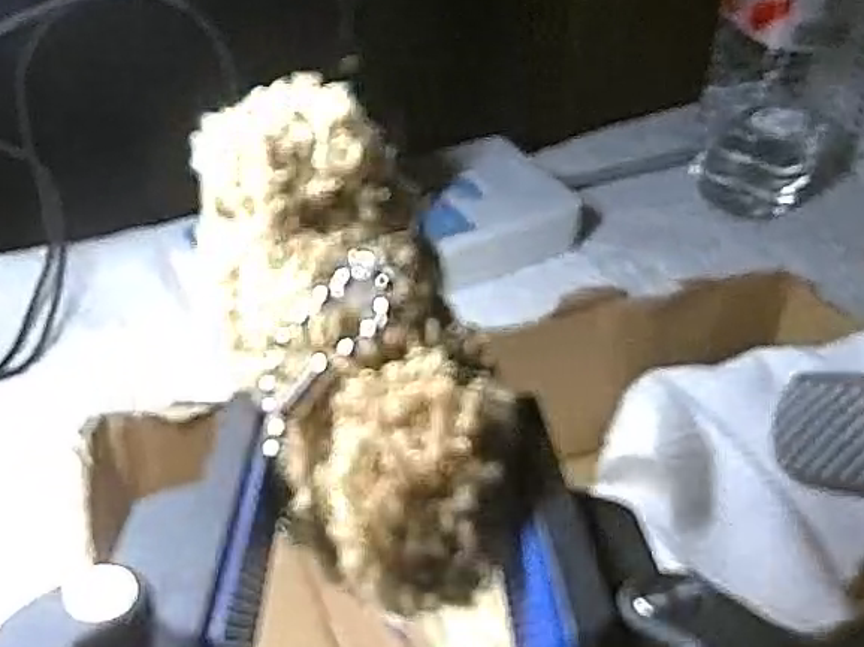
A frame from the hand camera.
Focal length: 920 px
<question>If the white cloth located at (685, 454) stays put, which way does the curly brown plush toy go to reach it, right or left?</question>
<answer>right</answer>
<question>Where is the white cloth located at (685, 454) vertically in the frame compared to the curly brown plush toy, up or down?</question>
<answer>down</answer>
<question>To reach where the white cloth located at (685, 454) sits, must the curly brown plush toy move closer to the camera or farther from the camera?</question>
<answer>farther</answer>
